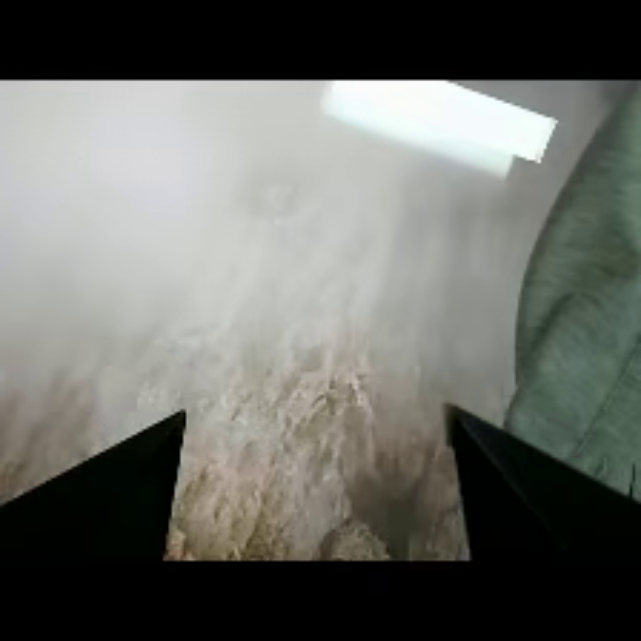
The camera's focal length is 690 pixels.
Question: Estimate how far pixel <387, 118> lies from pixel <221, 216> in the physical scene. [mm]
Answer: 98mm

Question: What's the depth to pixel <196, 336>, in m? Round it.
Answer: 0.33m

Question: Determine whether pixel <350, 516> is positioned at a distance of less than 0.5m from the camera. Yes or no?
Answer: yes

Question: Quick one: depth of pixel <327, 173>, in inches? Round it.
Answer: 14in

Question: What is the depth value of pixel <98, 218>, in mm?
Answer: 324mm

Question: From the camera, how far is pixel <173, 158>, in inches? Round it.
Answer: 13in

